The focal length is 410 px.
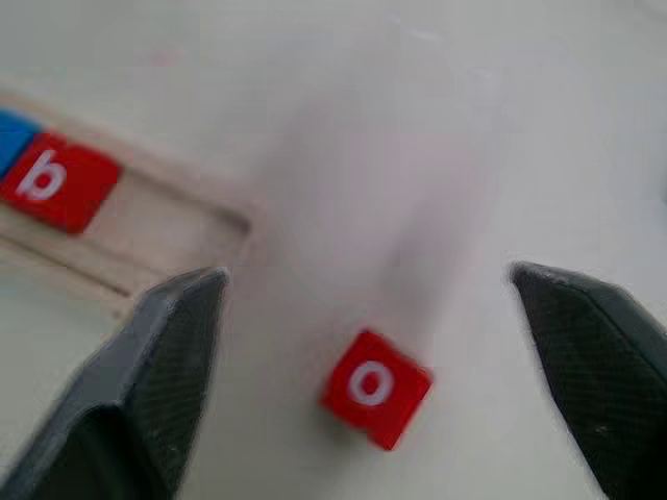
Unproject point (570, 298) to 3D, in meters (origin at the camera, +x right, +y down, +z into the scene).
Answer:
(0.046, 0.009, 0.077)

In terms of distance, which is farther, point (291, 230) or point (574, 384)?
point (291, 230)

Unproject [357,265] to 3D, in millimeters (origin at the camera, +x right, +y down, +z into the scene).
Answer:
(11, 5, 152)

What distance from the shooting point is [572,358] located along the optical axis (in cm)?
7.7

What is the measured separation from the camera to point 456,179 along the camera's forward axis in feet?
0.547

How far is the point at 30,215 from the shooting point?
0.465 feet

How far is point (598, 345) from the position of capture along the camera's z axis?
6.9 centimetres

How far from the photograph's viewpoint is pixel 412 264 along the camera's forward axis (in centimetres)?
15.4

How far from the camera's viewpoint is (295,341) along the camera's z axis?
0.451ft

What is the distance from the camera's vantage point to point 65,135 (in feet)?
0.500

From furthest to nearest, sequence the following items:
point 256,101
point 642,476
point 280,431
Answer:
1. point 256,101
2. point 280,431
3. point 642,476

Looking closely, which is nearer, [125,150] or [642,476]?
[642,476]

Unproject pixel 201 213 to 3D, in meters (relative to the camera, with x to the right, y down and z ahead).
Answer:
(-0.046, -0.014, 0.151)

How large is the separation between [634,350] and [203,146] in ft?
0.483

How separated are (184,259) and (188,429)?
0.081 meters

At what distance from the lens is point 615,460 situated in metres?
0.067

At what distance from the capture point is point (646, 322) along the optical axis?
0.214 ft

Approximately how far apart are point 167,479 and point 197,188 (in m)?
0.110

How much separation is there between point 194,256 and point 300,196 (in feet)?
0.149

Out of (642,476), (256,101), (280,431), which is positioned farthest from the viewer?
(256,101)

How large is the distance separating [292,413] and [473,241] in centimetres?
9.2

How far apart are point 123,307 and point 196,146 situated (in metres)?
0.066
